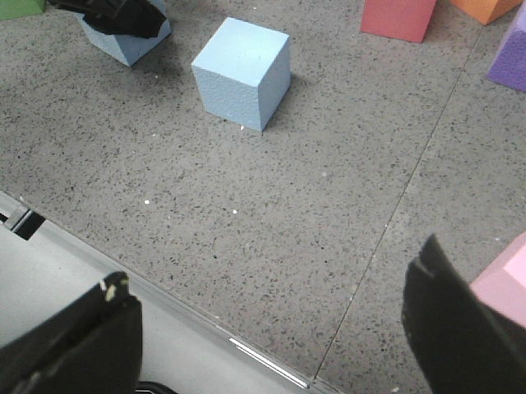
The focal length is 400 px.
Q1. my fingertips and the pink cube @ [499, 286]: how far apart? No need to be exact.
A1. 19 centimeters.

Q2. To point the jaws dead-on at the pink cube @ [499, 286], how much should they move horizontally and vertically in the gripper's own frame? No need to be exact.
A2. Right 14 centimeters, down 7 centimeters.

